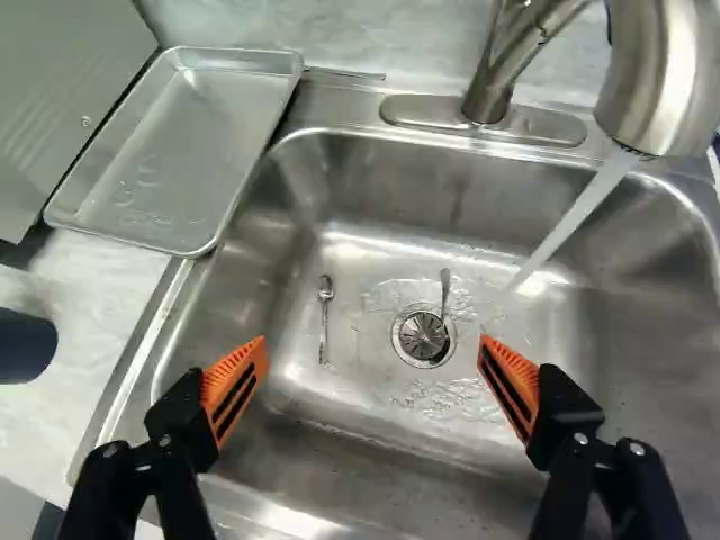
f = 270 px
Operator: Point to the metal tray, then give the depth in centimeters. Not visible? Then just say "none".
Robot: <169, 158>, 34 centimeters
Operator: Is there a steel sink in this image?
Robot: yes
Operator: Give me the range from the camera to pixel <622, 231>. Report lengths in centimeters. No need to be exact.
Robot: 32 centimeters
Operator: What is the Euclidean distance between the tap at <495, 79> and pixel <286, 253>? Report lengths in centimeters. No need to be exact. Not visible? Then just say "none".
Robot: 34 centimeters
